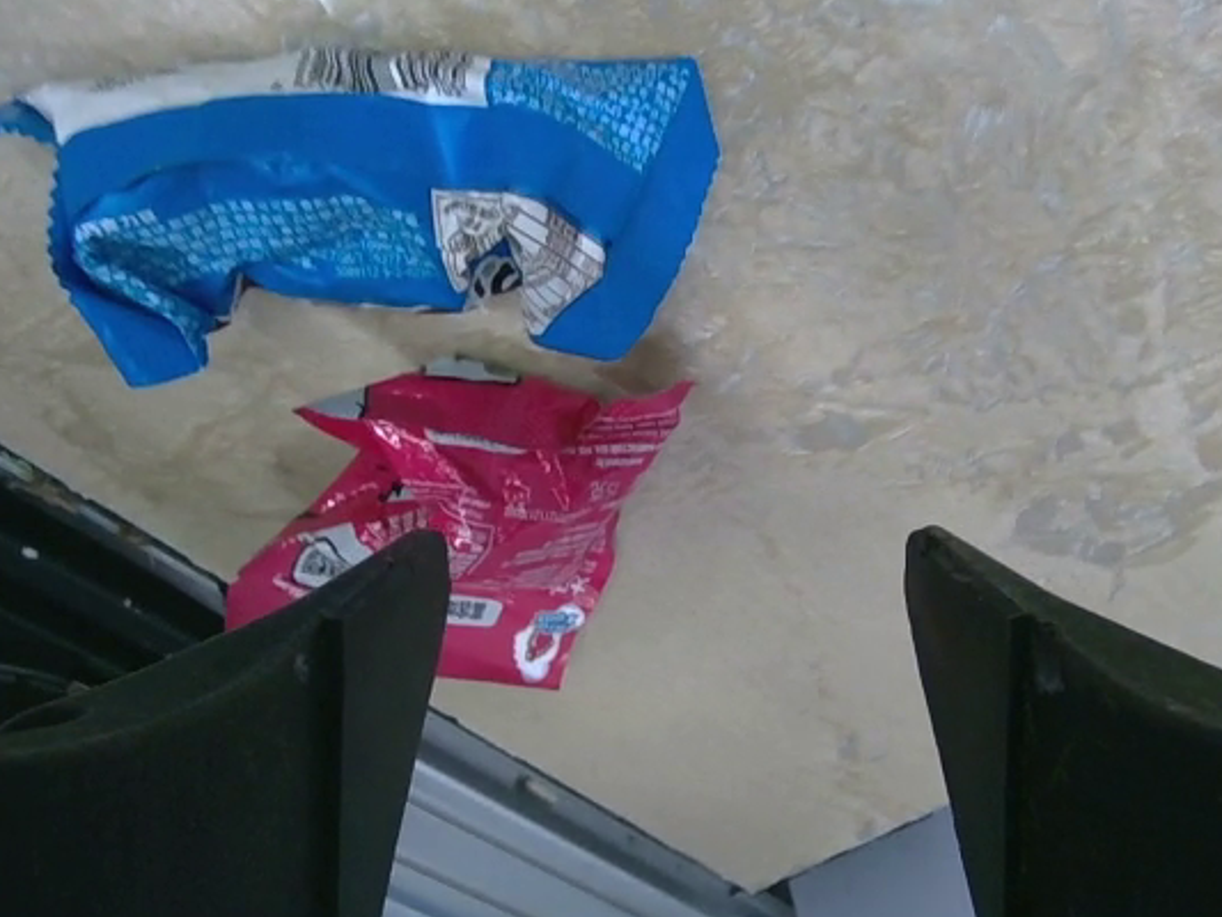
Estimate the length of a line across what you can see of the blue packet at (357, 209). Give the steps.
True span ~ 10.4 cm
Edges: (51, 226), (706, 190)
Span in the image = sqrt((706 - 51)**2 + (226 - 190)**2) = 656 px
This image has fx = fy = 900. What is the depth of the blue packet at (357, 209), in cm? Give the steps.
Distance = focal length * true span / span in the image = 900 * 10.4 / 656 = 14.3 cm
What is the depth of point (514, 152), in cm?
13.9
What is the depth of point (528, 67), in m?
0.144
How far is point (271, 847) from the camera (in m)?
0.085
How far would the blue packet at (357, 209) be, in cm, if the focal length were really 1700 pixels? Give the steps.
Distance = focal length * true span / span in the image = 1700 * 10.4 / 656 = 27.0 cm
